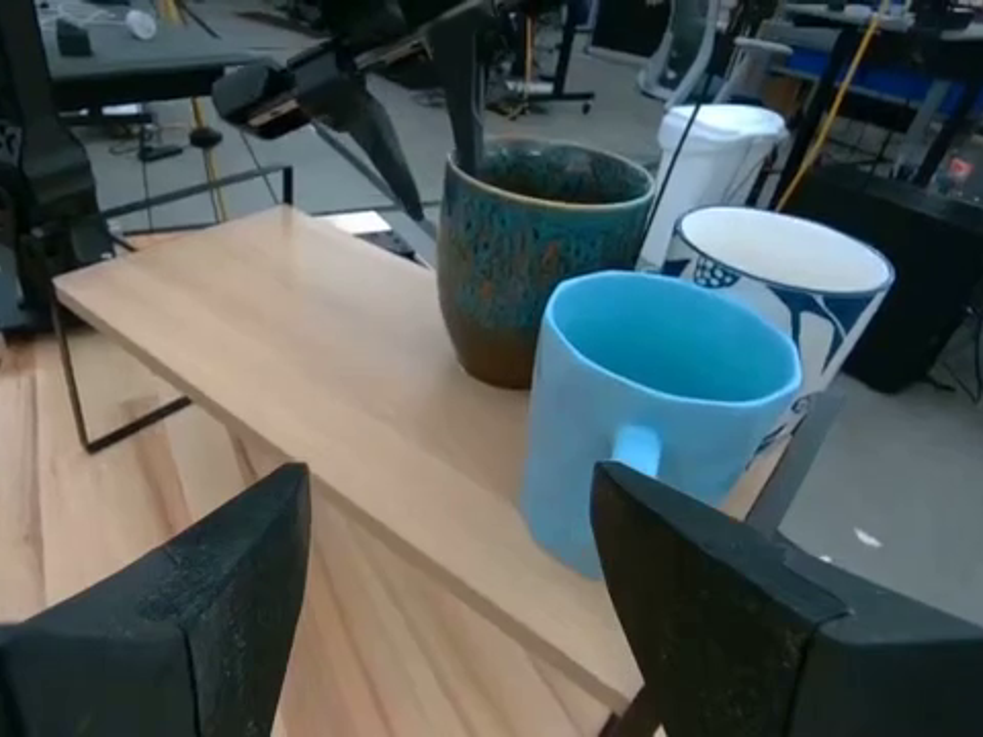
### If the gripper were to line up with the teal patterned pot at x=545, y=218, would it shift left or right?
Right.

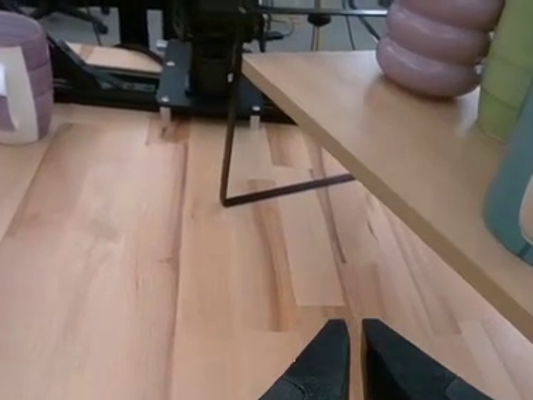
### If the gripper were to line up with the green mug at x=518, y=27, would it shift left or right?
Right.

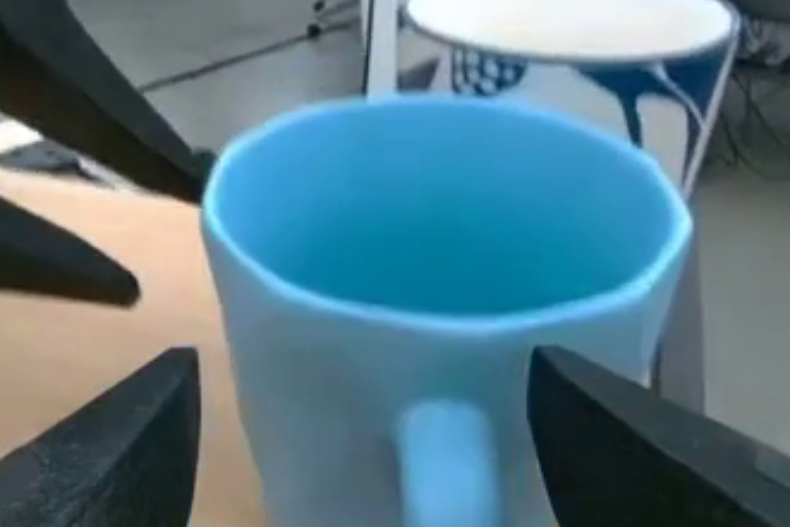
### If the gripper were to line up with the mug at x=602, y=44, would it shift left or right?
Right.

